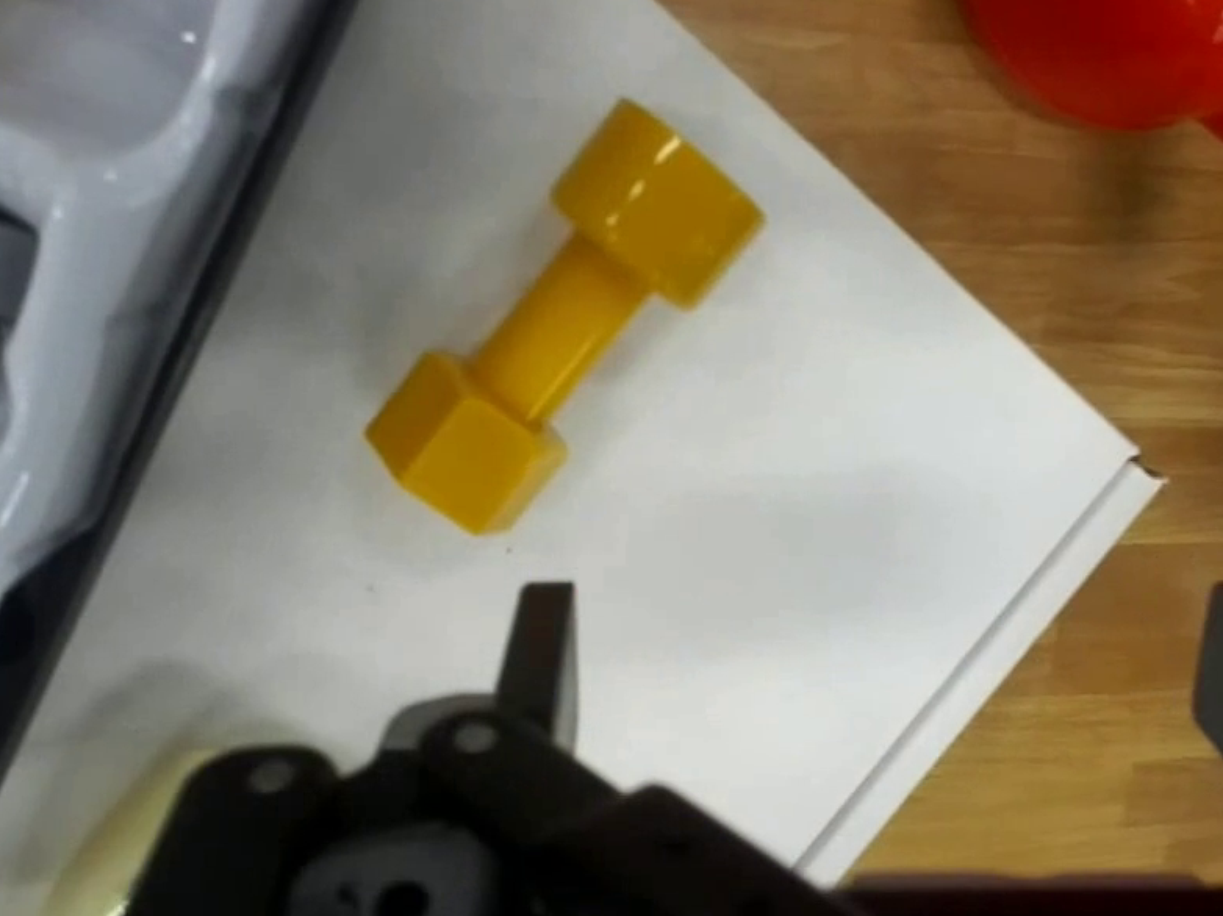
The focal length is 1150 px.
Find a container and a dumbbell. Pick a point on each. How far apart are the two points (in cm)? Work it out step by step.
Container: at (111, 857), depth ≈ 18.2 cm
Dumbbell: at (555, 327), depth ≈ 17.8 cm
Offset in the image plane ≈ 11.0 cm
Depth offset = 18.2 − 17.8 = 0.4 cm
Total distance = √(offset in the image plane² + depth offset²) = √(11.0² + 0.4²) = 11.0 cm
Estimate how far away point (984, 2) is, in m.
0.29
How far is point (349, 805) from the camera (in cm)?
11.1
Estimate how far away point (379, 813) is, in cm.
11.1
